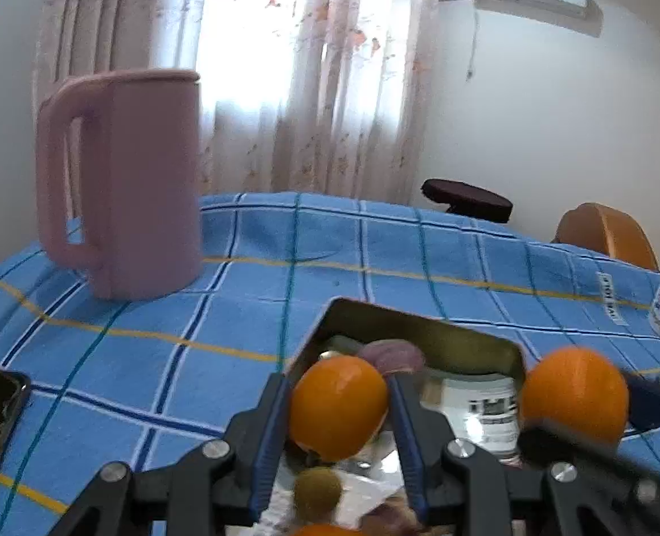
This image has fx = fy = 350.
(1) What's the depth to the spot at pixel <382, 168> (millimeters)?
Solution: 2135
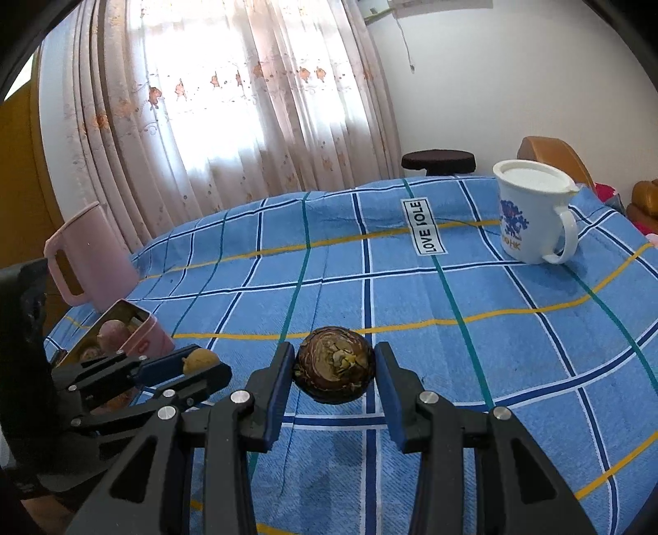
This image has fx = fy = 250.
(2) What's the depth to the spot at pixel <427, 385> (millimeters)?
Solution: 146
